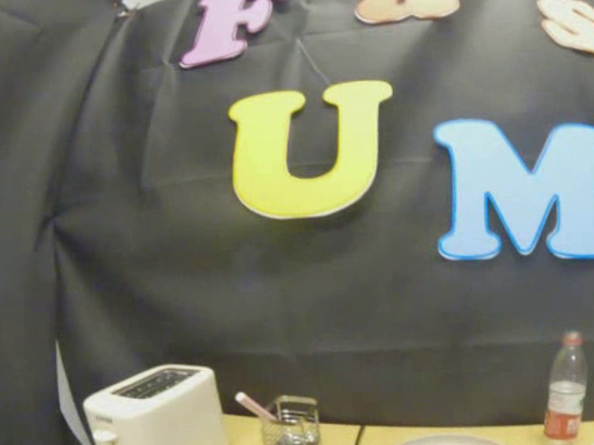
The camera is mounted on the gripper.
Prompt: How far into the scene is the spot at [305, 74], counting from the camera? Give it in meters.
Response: Somewhere near 0.845 meters.

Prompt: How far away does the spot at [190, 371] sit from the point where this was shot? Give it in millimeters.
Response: The camera is 629 millimeters from the spot at [190, 371].

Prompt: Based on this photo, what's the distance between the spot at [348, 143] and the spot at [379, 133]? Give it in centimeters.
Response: About 6.6 centimeters apart.

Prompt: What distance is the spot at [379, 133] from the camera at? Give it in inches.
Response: Roughly 30.6 inches from the viewpoint.

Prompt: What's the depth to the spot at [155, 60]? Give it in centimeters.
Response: I'd estimate 100.1 centimeters.

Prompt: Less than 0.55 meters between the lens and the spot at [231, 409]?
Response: Nope

